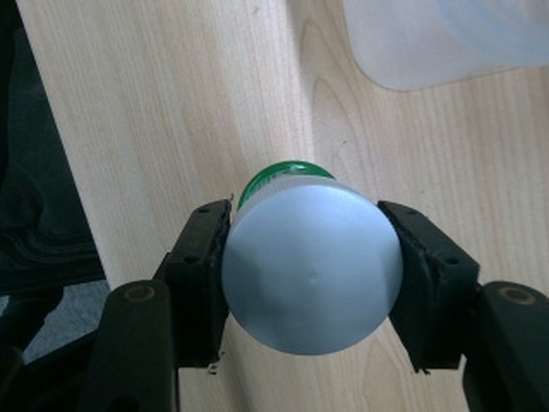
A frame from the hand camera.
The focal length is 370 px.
The grey-capped container has a width of 4.0 cm.
